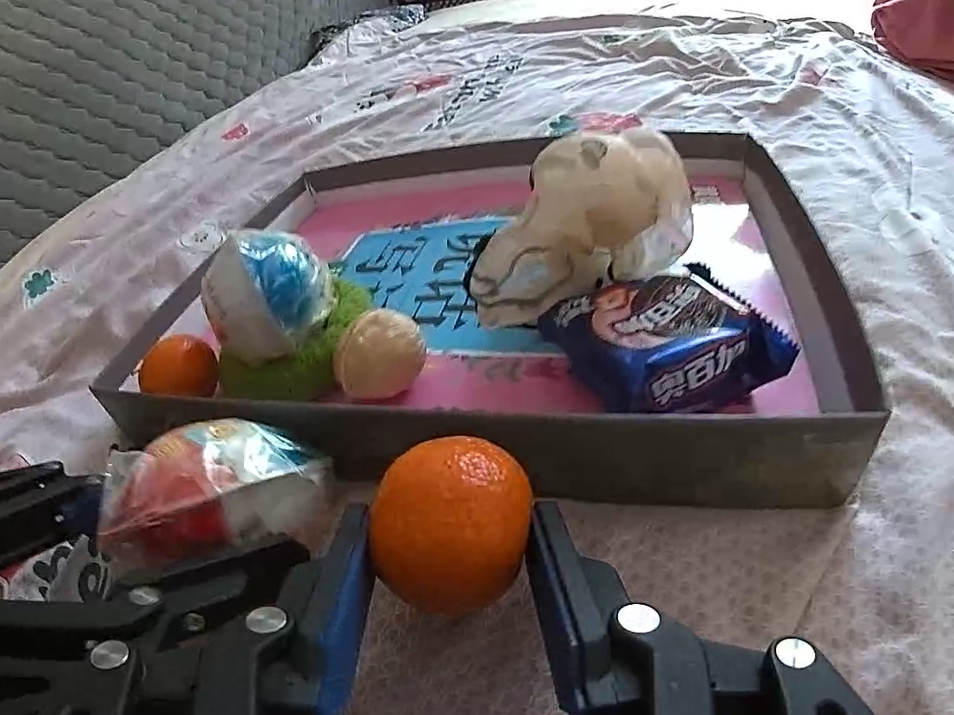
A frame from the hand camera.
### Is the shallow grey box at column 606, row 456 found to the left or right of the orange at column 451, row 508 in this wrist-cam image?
right

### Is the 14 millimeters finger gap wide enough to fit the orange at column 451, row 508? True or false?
false

